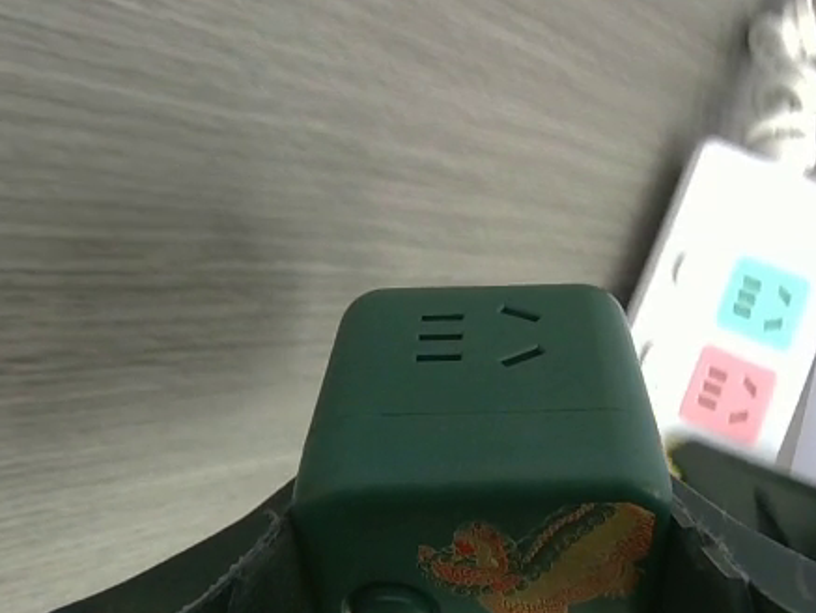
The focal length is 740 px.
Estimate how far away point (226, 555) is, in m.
0.098
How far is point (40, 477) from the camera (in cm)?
15.6
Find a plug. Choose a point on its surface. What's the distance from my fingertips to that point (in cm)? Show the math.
Where the fingertips would meet: pixel (493, 484), depth ≈ 14.9 cm
Plug: pixel (480, 501), depth ≈ 10.4 cm
Ahead = object depth - fingertip depth = 10.4 - 14.9 = -4.5 cm
Right of the fingertips ≈ -0.1 cm
Down from the fingertips ≈ -0.3 cm
Straight-line distance = √(ahead² + right² + down²) = √((-4.5)² + (-0.1)² + (-0.3)²) = 4.5 cm
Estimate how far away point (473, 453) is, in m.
0.108
